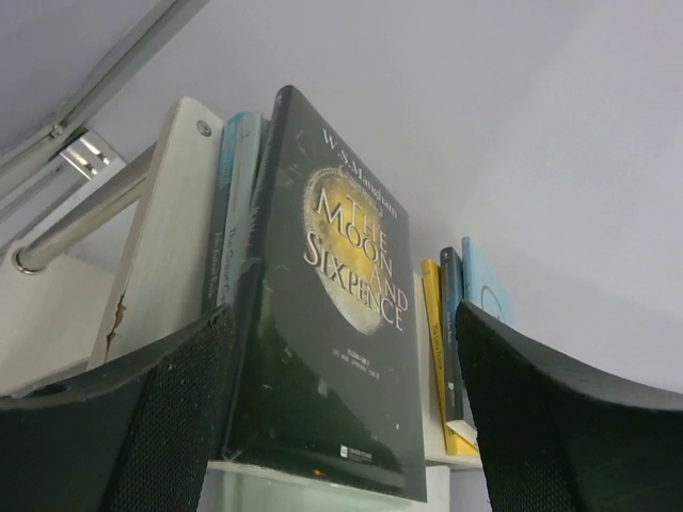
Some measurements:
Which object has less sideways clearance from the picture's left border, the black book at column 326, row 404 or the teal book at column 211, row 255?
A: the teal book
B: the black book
A
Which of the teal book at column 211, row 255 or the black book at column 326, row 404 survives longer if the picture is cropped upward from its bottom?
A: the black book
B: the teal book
B
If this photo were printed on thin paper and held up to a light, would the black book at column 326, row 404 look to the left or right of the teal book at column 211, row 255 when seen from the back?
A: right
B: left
B
